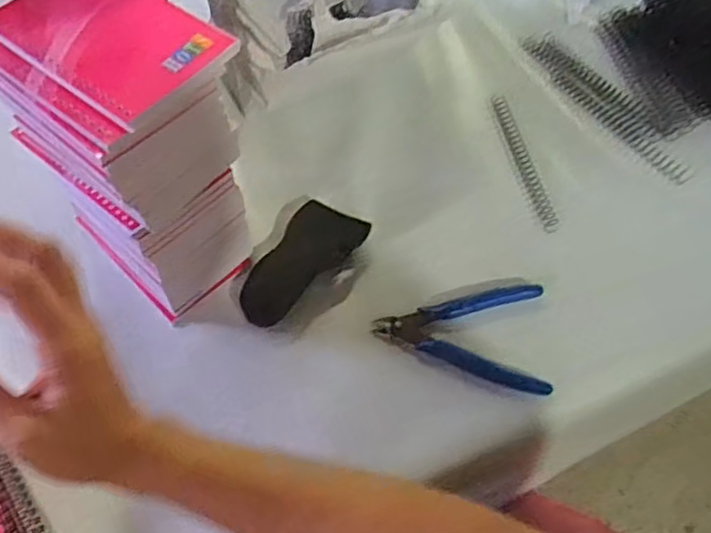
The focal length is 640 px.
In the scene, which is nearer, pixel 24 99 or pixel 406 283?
pixel 24 99

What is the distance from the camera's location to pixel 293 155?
0.565 m

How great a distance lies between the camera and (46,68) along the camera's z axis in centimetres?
32.6

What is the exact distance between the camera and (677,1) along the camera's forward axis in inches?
25.43

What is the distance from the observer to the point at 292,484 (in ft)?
1.095

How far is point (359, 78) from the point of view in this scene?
0.607 m

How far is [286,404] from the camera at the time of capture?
453 mm

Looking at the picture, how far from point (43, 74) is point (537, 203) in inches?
14.98

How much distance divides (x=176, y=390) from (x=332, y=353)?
116mm

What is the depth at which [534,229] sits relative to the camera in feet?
1.735

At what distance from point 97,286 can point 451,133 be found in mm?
336

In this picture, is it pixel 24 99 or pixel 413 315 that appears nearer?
pixel 24 99

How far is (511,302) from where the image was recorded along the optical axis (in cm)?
49.2

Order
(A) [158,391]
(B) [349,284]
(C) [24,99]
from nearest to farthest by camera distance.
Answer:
(C) [24,99] < (A) [158,391] < (B) [349,284]

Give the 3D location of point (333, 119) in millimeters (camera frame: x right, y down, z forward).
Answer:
(-22, -133, 585)

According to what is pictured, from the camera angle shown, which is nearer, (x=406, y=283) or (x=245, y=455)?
(x=245, y=455)

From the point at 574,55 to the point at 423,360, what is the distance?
1.167 feet

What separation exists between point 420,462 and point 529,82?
0.384 metres

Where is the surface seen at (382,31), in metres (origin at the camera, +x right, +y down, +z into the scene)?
(0.018, -0.177, 0.490)

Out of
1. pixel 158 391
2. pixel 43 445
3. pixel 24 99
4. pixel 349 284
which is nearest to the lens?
pixel 43 445

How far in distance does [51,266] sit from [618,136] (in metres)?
0.485

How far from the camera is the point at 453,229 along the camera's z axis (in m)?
0.535

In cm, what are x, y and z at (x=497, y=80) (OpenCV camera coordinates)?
(12.9, -17.4, 62.6)
